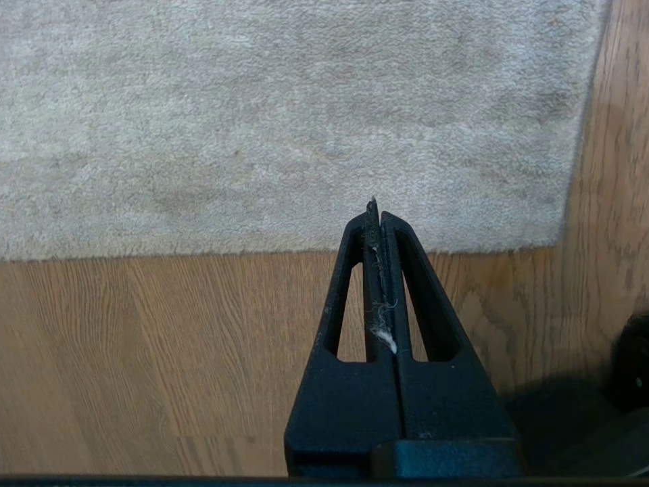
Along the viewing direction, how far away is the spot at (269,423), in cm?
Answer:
60.1 cm
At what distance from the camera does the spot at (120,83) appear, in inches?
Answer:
17.0 in
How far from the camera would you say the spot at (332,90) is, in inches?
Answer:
16.5 in
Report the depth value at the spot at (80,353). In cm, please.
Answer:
58.5 cm
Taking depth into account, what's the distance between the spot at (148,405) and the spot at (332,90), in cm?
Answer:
48.7 cm
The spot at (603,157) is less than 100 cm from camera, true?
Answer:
yes
